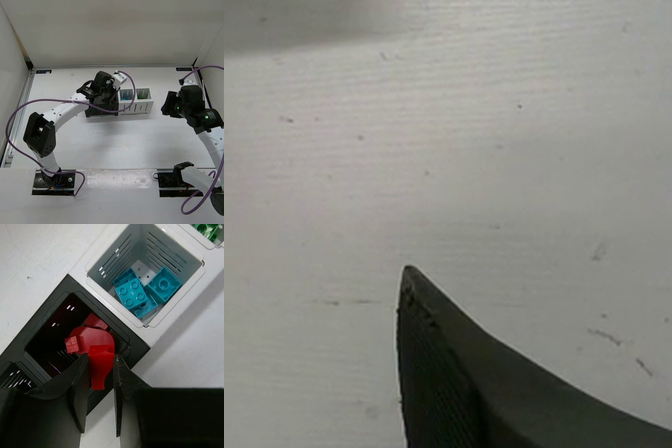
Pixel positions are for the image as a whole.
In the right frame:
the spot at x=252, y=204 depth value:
38.1 centimetres
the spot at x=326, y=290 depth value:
38.3 centimetres
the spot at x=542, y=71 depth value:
36.8 centimetres
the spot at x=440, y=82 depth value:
37.1 centimetres
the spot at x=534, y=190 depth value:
37.3 centimetres
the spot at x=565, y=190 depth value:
37.2 centimetres
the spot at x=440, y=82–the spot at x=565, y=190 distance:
7.7 centimetres
